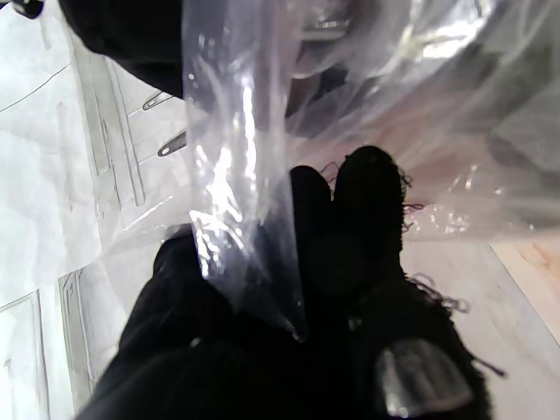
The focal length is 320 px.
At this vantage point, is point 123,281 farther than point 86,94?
No

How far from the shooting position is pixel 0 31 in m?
0.845

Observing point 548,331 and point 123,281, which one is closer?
point 548,331

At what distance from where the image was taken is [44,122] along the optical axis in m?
0.711

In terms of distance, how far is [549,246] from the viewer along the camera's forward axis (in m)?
0.302

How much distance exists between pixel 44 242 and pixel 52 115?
29.2 cm

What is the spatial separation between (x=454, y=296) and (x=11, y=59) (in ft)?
3.593

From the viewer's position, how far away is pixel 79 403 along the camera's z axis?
49.9 centimetres

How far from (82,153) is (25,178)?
0.136 m

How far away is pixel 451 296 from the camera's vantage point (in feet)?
1.420

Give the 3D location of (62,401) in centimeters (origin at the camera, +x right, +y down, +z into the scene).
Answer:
(-35.1, 30.9, 50.7)

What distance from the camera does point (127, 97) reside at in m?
0.675

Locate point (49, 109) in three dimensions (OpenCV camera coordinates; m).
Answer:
(-0.511, -0.223, 0.720)

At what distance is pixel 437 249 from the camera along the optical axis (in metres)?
0.452

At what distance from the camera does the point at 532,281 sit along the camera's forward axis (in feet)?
1.227

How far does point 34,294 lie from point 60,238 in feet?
0.357

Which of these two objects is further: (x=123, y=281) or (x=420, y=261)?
(x=123, y=281)

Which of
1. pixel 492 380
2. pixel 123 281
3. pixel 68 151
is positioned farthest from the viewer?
pixel 68 151

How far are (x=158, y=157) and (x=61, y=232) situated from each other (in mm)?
232

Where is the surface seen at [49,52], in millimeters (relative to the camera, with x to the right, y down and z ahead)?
(-548, -375, 774)

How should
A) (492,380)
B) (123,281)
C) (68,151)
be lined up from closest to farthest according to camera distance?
1. (492,380)
2. (123,281)
3. (68,151)

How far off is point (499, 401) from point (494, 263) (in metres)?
0.176

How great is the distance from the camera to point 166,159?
0.603 m
